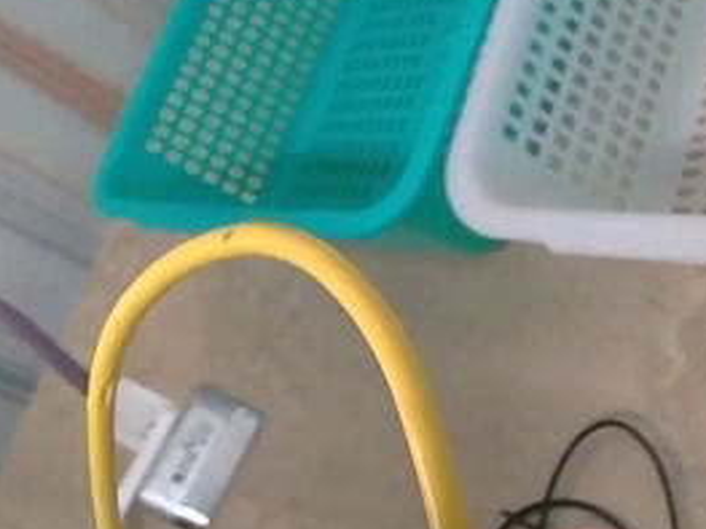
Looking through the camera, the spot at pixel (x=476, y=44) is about 45.9 cm away.
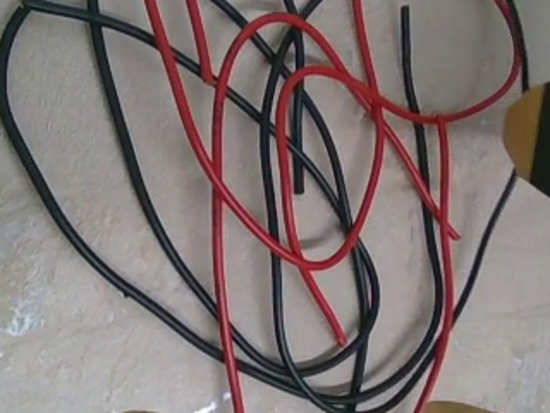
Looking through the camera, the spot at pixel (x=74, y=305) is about 19.4 cm away.
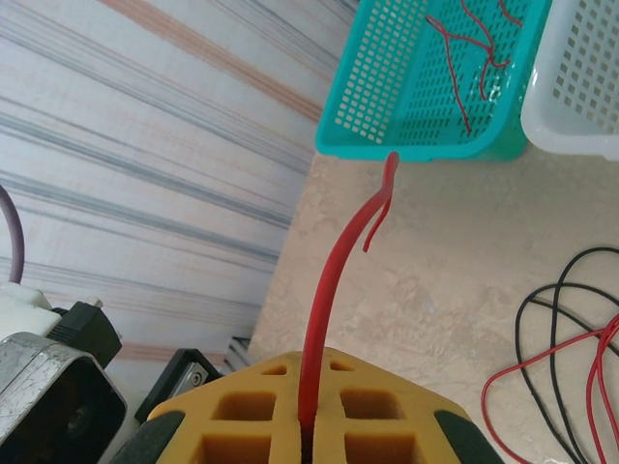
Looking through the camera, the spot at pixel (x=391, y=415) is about 7.0 cm away.
